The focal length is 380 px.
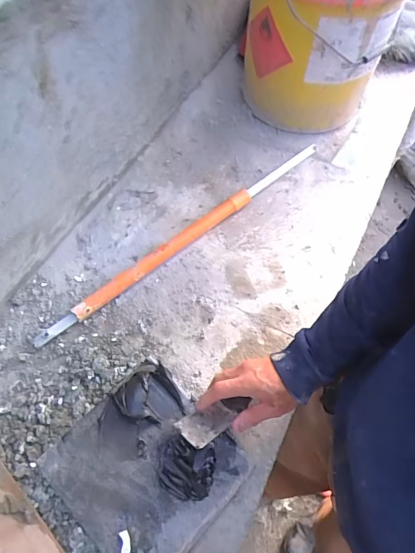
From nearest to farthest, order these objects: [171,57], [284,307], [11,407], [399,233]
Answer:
[399,233] → [11,407] → [284,307] → [171,57]

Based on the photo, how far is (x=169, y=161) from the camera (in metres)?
0.768

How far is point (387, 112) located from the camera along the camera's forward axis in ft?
2.645

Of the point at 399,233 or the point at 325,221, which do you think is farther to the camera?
the point at 325,221

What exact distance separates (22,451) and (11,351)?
14.4cm

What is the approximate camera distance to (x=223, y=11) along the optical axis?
821 mm

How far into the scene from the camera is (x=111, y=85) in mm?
591

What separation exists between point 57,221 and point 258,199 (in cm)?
36.3

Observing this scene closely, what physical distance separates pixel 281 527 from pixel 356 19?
120.1 cm

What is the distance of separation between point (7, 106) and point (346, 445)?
1.744 ft

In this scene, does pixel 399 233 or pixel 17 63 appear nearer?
pixel 399 233

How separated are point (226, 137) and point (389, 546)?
714mm

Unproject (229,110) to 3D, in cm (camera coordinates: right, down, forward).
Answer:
(4.7, -36.1, 82.7)

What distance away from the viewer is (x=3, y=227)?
50.8 cm

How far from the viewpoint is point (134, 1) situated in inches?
21.82

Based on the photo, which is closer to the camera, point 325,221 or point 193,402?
point 193,402

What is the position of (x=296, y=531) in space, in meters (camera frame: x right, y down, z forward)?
(0.240, 0.694, 1.029)

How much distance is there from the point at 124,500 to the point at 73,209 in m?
0.431

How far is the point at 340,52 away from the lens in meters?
0.639

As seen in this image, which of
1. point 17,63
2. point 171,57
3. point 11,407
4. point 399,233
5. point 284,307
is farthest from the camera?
point 171,57

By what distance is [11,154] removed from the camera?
18.44 inches

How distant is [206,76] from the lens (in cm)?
83.6

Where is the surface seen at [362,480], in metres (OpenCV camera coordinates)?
(0.139, 0.184, 0.341)
